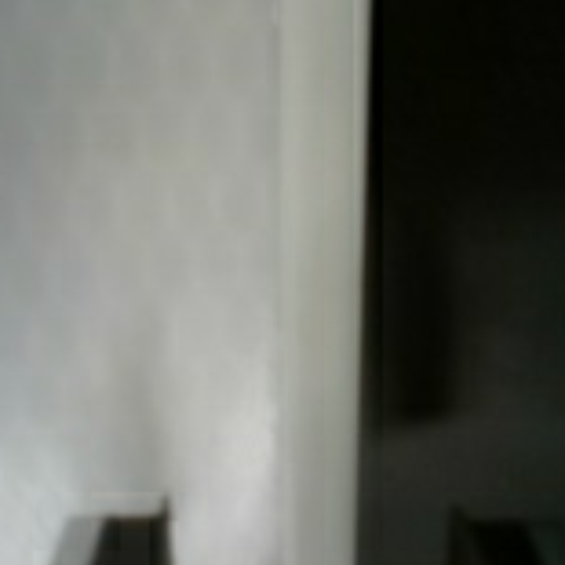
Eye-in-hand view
estimated depth of the spot at 424,519 (inches):
4
depth reading for the spot at 133,111 (inches):
3
the spot at 216,45 range from camera (inches):
3
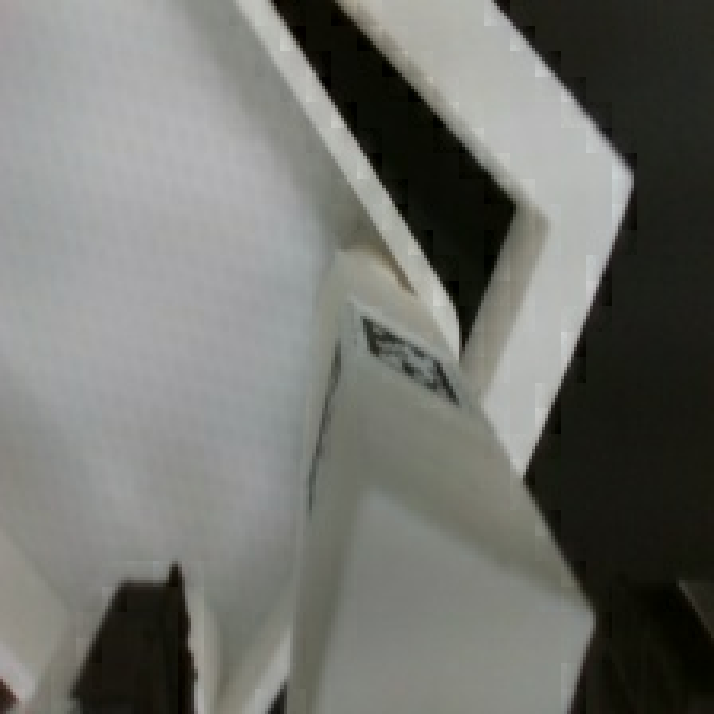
estimated depth of the spot at 460,180 (inches):
7
depth reading for the spot at 240,176 (inches):
7
the spot at 231,387 range from camera (inches):
7
